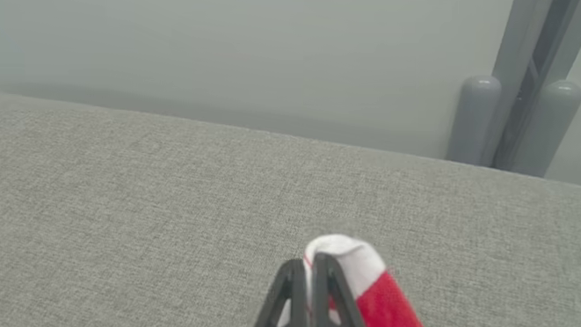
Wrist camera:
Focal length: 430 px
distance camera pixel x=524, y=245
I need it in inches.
I'd estimate 7.1 inches.

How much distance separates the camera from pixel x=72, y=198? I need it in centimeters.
I'd say 24.3 centimeters.

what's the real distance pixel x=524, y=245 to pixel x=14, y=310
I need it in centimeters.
About 23.2 centimeters, straight-line.

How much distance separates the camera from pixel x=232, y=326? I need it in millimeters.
The depth is 171 millimeters.

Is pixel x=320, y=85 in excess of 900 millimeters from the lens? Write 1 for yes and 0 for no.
0

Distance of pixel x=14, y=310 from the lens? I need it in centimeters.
Around 19.4 centimeters.

